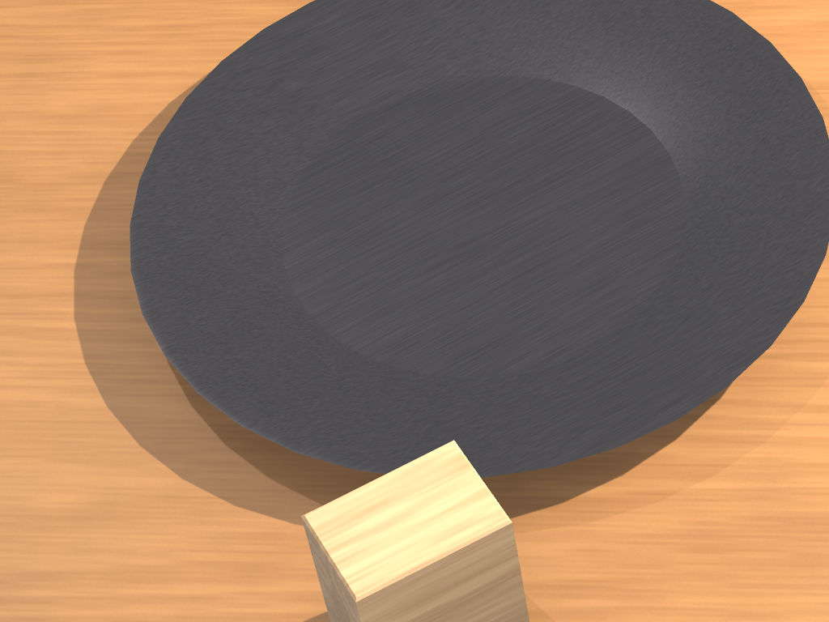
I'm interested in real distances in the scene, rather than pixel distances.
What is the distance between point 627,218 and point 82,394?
211 millimetres

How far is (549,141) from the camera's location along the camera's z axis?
39.19 inches

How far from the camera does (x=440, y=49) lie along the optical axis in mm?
1030

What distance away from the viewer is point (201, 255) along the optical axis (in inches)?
38.15

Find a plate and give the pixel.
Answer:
(481,225)

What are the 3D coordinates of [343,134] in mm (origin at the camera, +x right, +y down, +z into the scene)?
(-28, -69, 1013)

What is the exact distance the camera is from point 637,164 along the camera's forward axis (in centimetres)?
98.1

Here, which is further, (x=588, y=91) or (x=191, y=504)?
(x=588, y=91)

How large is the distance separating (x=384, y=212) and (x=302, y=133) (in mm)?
54

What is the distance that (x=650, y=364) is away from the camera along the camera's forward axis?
2.978 ft

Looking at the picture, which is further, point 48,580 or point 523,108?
point 523,108

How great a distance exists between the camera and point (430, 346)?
937 millimetres

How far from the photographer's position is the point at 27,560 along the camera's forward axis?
0.902 meters

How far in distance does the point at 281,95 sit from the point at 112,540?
0.683 ft

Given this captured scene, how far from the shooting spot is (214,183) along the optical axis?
3.258 ft

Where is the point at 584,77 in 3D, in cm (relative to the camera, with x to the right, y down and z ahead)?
(6.6, -9.1, 101.4)

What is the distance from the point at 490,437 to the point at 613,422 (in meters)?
0.043

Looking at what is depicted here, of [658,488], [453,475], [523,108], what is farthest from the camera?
[523,108]
